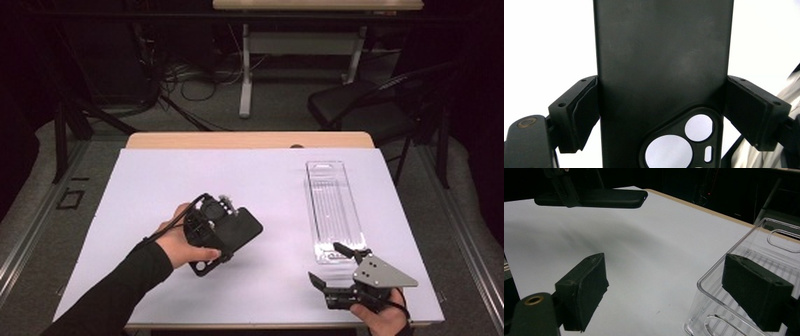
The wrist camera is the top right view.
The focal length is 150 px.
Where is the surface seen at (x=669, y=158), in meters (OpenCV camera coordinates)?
(0.023, 0.096, 0.197)

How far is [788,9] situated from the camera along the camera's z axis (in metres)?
0.187

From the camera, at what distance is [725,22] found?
77 mm

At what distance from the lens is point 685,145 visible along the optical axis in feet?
0.644

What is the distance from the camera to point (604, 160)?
8.7 centimetres

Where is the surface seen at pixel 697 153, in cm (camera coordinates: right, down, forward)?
(2.6, 4.0, 8.6)

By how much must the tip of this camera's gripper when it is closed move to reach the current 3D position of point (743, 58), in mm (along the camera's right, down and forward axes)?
(105, -34, 78)

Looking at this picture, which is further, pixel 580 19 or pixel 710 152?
pixel 580 19

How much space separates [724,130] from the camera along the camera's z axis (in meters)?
0.197

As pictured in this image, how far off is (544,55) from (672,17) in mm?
175

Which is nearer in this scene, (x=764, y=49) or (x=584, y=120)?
(x=584, y=120)

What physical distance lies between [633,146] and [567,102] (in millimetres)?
44

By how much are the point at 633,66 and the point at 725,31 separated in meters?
0.050

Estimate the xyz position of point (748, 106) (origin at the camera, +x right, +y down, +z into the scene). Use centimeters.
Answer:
(4.3, 1.0, 6.7)

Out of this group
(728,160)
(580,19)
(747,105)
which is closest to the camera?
(747,105)

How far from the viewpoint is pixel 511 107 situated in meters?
0.183

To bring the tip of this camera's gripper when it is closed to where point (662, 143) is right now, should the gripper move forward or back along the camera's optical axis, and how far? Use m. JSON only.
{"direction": "forward", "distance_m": 0.083}

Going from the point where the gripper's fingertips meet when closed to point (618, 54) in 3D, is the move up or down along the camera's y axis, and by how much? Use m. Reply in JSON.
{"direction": "up", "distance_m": 0.017}

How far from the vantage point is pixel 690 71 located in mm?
80

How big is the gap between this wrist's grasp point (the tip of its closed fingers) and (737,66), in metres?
0.128

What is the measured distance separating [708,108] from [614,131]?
53mm

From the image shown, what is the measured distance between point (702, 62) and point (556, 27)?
0.589 ft

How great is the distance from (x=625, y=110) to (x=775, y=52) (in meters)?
0.210

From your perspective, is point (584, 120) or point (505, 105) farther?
point (505, 105)

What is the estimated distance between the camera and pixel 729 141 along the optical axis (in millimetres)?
198

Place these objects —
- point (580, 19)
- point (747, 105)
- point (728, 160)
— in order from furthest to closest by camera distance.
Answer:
point (728, 160) > point (580, 19) > point (747, 105)

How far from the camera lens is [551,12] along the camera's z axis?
0.177 m
